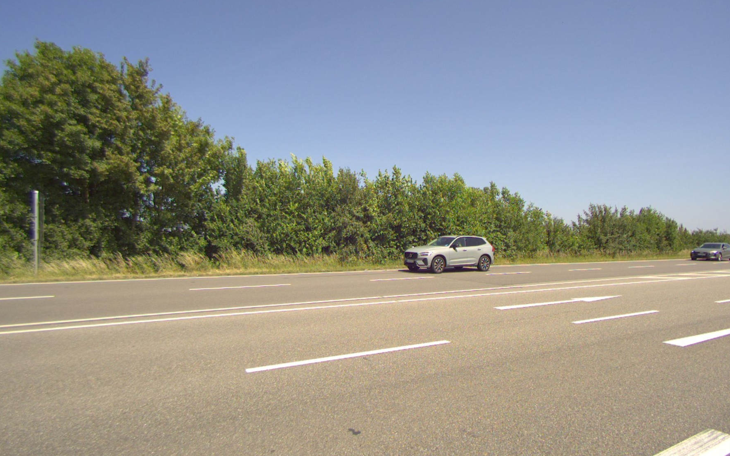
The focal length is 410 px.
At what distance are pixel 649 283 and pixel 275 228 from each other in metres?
16.1

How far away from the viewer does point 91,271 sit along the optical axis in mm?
14191

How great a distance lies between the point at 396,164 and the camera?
27.0 m

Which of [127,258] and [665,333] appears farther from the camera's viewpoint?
[127,258]

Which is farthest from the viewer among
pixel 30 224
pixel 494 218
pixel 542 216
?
pixel 542 216

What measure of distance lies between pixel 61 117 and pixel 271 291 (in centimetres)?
1209

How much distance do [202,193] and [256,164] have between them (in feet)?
13.1

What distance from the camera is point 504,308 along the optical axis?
8.45 meters

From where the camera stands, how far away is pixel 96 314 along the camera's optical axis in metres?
7.39

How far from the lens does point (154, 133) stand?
1724 centimetres

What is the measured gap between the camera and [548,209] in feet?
113

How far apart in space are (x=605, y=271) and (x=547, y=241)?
16469mm

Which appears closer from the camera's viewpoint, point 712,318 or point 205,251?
point 712,318

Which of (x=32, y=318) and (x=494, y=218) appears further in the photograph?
(x=494, y=218)

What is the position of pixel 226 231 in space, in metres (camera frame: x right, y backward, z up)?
(-6.78, -19.90, -0.17)

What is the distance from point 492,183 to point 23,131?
29.4 meters

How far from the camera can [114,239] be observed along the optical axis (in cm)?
1831

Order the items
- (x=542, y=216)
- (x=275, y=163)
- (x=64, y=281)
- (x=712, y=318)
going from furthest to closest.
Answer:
(x=542, y=216), (x=275, y=163), (x=64, y=281), (x=712, y=318)

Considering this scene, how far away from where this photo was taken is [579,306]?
895 cm

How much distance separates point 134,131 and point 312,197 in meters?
9.09

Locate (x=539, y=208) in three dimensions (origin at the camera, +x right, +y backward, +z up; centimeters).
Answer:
(1382, -3209, 151)

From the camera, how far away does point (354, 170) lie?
23768 mm

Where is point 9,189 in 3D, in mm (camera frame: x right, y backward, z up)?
(-14216, -16308, 1482)
